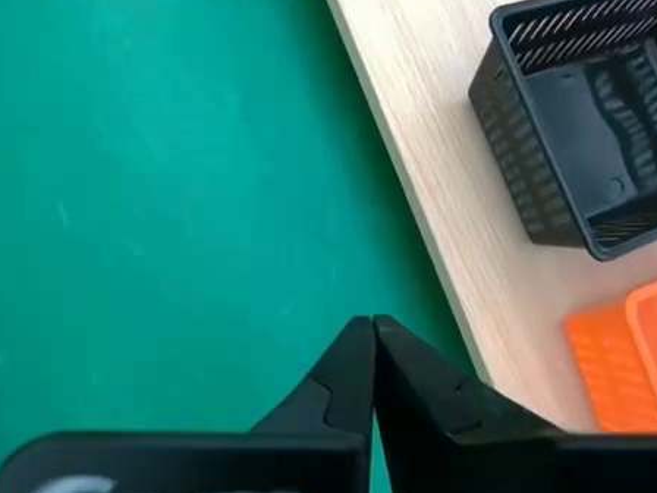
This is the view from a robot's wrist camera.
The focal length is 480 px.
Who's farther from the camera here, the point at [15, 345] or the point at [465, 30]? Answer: The point at [465, 30]
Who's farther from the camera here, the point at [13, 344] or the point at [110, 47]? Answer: The point at [110, 47]
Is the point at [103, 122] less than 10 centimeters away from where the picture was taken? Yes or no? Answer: No
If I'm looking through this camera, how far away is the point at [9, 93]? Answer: 23.9 centimeters
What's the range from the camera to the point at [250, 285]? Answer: 24.9 centimeters
